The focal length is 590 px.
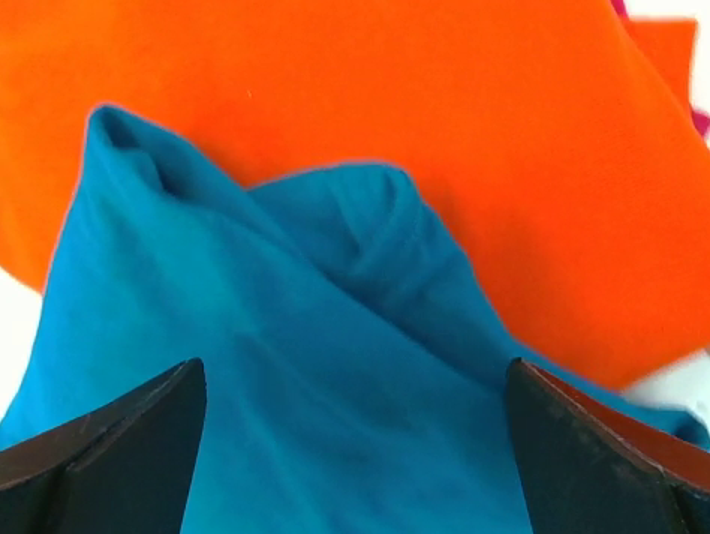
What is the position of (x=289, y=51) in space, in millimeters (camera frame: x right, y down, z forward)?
(-19, -63, 176)

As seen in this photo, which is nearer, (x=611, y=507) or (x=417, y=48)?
(x=611, y=507)

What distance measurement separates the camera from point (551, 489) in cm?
11.1

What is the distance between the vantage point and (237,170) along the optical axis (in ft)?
0.580

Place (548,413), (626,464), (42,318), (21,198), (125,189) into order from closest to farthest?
(626,464) < (548,413) < (125,189) < (42,318) < (21,198)

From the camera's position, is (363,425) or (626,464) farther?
(363,425)

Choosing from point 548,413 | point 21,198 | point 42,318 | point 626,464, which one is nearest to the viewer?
point 626,464

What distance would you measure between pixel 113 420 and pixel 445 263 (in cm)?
9.0

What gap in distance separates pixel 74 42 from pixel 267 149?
65mm

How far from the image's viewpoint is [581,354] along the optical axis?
0.177 meters

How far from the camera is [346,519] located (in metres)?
0.176

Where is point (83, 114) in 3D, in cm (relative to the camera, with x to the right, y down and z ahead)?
(-8.2, -4.5, 18.0)

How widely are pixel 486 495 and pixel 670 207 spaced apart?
0.101m

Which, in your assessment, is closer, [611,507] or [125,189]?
[611,507]

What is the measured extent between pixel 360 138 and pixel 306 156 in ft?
0.055

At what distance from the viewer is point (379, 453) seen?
167mm

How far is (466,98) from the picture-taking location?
17.8 cm

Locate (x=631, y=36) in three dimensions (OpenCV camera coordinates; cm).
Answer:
(8.7, -7.3, 18.9)

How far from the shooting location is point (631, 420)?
0.102 meters

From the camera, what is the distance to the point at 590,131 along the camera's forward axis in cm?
17.7

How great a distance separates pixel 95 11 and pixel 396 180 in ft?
0.338

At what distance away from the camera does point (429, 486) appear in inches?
6.70

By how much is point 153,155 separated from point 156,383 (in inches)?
2.39
